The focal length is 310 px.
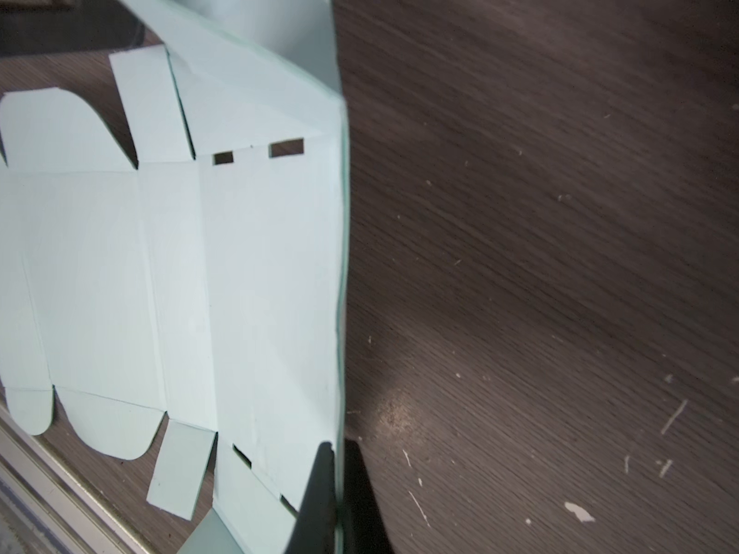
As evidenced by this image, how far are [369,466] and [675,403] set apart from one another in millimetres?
137

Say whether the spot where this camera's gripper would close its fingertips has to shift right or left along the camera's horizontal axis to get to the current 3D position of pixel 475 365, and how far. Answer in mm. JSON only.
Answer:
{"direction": "right", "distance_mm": 60}

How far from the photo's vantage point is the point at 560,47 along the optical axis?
13.2 cm

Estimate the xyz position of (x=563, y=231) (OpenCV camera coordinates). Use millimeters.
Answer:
(80, -18, 140)

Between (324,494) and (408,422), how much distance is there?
0.326 ft

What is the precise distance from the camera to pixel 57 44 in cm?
7.9

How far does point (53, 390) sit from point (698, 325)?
37.4 cm

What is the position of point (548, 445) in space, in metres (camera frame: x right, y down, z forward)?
(0.082, 0.073, 0.152)

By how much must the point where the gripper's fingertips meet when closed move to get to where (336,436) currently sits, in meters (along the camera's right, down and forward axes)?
(0.000, -0.006, 0.000)

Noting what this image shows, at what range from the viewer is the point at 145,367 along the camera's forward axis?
17.8 cm

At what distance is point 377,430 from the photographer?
0.541ft

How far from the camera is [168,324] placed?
0.544 ft

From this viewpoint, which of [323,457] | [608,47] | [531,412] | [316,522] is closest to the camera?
[316,522]

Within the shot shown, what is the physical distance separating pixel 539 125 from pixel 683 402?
0.122 m

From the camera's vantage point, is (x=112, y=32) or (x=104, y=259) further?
(x=104, y=259)

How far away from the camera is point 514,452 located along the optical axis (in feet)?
0.508

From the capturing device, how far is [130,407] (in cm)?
18.9

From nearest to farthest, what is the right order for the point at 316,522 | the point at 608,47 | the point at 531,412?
the point at 316,522
the point at 608,47
the point at 531,412

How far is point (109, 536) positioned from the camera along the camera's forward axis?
0.688 ft

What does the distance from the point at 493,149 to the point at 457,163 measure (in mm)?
15

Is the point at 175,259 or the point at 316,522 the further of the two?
the point at 175,259

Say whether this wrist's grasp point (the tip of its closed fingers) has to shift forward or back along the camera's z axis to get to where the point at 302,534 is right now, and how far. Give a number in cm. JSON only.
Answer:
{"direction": "back", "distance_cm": 3.3}

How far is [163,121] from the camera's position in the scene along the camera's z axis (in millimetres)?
136

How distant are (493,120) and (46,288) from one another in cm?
28.1

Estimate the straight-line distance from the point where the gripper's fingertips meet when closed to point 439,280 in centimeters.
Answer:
8.7

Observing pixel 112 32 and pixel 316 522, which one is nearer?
pixel 316 522

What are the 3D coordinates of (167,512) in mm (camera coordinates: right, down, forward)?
(-139, 151, 198)
